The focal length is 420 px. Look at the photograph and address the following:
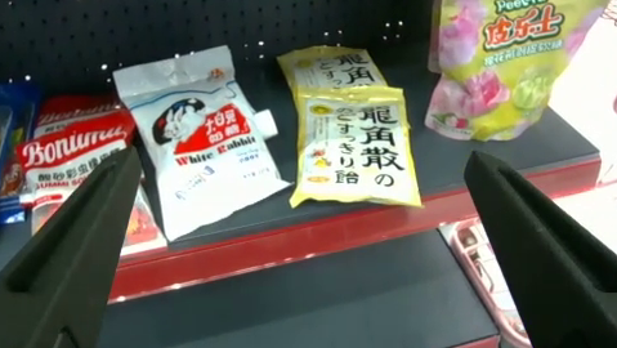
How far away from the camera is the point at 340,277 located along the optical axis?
32.20 inches

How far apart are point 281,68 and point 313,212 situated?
26.3 centimetres

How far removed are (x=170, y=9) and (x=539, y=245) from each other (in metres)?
0.531

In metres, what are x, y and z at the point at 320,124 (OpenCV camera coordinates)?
(0.012, -0.056, 0.492)

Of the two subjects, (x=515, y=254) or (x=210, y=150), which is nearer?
(x=515, y=254)

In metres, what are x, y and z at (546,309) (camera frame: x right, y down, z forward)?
(0.052, 0.030, 0.095)

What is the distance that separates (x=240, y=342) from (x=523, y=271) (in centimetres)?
69.7

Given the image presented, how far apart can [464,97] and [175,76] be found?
0.334 metres

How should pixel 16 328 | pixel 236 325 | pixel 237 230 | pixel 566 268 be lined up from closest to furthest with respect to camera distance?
pixel 16 328 → pixel 566 268 → pixel 237 230 → pixel 236 325

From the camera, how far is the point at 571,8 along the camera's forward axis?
0.451 m

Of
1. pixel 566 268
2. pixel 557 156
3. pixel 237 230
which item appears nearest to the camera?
pixel 566 268

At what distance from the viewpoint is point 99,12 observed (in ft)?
1.630

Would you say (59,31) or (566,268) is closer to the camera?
(566,268)

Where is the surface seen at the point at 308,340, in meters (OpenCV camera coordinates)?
(-0.001, 0.295, 0.736)

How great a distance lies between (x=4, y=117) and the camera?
46.3cm

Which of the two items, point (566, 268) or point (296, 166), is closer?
point (566, 268)

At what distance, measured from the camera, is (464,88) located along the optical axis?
48.6 cm

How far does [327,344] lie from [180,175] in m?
0.464

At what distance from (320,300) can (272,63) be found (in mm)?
438

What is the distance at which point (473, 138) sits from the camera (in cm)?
52.8

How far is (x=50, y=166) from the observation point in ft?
1.338

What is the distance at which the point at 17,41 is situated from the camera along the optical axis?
19.13 inches

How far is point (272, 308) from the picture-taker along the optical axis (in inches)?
30.16
